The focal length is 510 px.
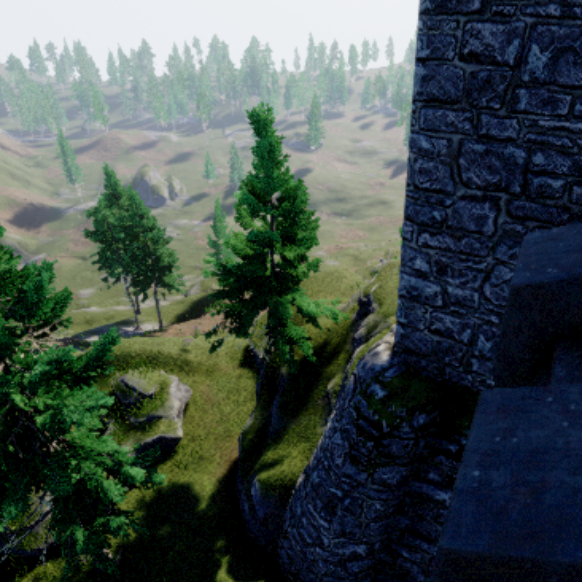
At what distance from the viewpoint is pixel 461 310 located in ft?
30.7

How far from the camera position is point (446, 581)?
2675 millimetres

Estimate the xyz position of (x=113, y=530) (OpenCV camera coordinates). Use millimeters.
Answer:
(-3986, 5497, 12033)

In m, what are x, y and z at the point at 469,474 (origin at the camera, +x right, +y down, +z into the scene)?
(1.07, 1.09, 2.90)

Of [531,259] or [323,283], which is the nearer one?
[531,259]

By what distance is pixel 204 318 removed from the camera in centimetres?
4950

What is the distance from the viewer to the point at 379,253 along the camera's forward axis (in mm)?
65800

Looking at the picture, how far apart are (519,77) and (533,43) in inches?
17.8

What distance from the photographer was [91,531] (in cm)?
1197

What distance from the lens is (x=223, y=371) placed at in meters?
24.7

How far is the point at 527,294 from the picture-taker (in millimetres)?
4788

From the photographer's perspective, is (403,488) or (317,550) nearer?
(403,488)

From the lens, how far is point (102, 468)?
12.4 m

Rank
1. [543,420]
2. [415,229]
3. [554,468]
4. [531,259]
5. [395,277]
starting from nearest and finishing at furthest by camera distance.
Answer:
[554,468], [543,420], [531,259], [415,229], [395,277]

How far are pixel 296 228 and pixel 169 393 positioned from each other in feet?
29.8

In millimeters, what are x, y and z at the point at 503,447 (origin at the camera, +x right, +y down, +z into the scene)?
(1311, 963, 2980)

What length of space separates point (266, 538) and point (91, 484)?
598 centimetres

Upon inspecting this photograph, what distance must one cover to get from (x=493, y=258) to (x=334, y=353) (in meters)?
10.9

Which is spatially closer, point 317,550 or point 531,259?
point 531,259

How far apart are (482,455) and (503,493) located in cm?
33

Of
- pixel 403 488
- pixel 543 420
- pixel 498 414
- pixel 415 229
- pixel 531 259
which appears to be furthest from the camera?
pixel 403 488

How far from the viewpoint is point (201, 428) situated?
21338 mm

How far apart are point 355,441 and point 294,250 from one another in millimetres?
8558
